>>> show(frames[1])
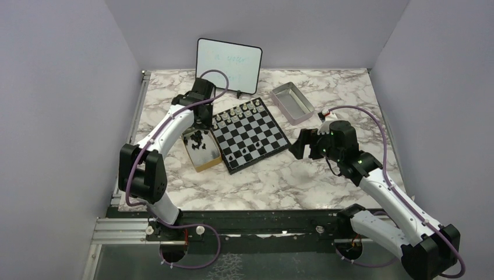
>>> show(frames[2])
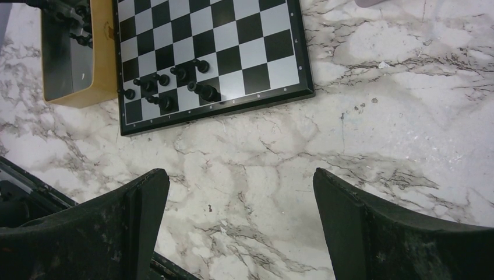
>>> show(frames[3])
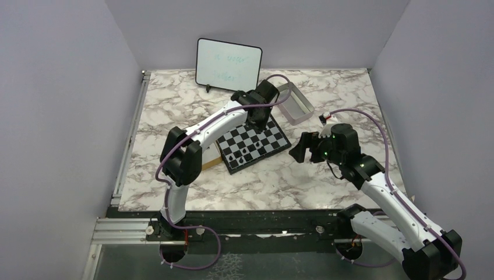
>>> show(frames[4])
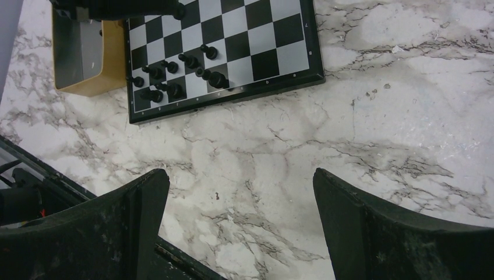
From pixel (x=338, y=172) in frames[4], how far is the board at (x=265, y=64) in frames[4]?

Around 0.144 m

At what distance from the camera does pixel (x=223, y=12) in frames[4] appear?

Around 0.314 m

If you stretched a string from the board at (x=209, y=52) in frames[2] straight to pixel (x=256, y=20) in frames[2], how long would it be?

Around 0.069 m

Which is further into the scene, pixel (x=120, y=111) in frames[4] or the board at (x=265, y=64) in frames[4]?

Pixel (x=120, y=111) in frames[4]

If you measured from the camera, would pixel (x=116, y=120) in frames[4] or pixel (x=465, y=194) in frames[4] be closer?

Pixel (x=465, y=194) in frames[4]

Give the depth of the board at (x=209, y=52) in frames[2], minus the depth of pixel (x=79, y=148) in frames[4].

-0.124 m

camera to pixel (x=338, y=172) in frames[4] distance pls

Around 0.268 m

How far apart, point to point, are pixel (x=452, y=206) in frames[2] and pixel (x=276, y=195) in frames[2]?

Around 0.169 m

